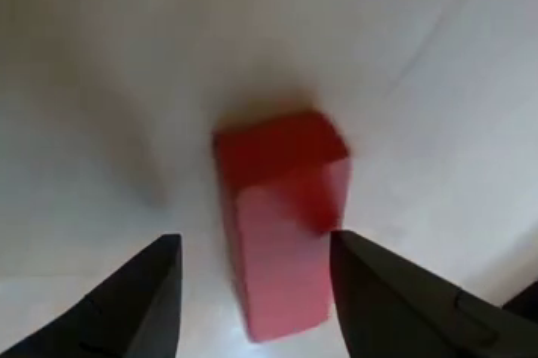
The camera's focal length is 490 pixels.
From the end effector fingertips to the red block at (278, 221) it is 0.5 inches.
